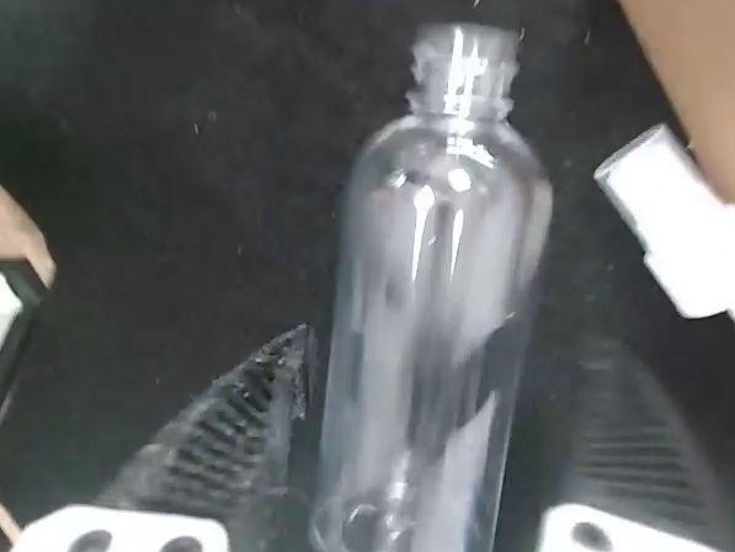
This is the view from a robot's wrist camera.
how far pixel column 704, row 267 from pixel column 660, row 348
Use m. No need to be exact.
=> Approx. 0.03 m.
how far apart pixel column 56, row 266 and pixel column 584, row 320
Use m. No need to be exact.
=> Approx. 0.14 m.
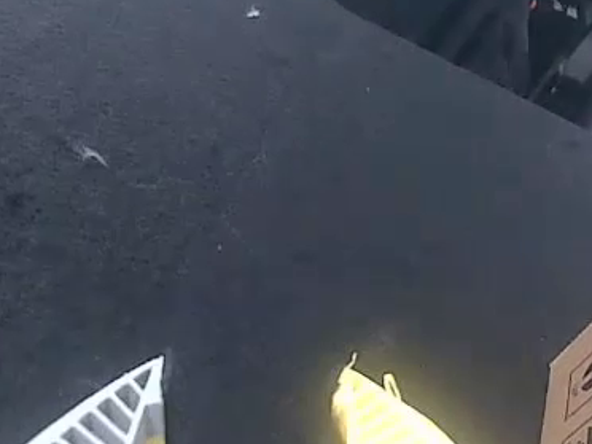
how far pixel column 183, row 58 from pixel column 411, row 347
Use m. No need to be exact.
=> Approx. 0.17 m.
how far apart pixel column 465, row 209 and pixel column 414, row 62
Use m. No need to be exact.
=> Approx. 0.11 m.
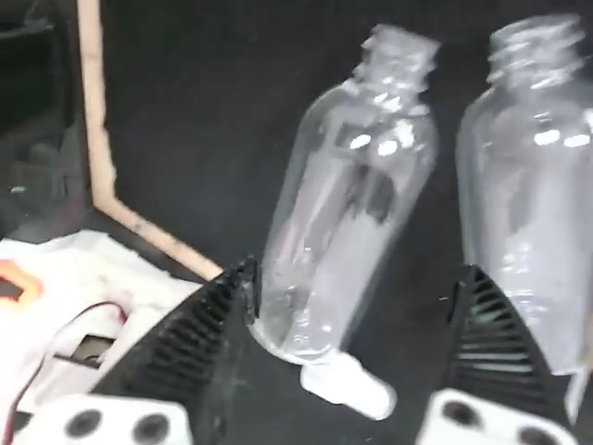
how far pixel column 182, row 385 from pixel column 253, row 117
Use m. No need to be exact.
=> Approx. 0.09 m.
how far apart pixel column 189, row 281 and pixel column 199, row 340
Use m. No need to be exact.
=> Approx. 0.09 m.
